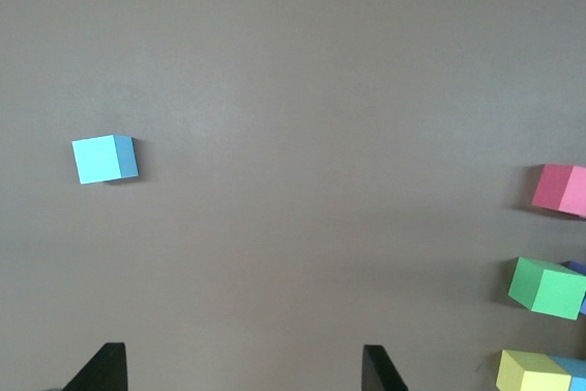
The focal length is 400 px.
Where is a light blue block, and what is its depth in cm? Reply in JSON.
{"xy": [106, 157], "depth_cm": 54.1}
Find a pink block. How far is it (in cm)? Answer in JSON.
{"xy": [566, 190], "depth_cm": 50.9}
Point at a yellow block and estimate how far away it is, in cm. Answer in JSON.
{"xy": [531, 380], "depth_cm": 55.0}
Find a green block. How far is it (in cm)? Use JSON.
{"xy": [548, 288], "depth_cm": 52.3}
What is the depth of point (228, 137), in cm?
58.4
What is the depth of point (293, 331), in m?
0.623
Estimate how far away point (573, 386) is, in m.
0.547
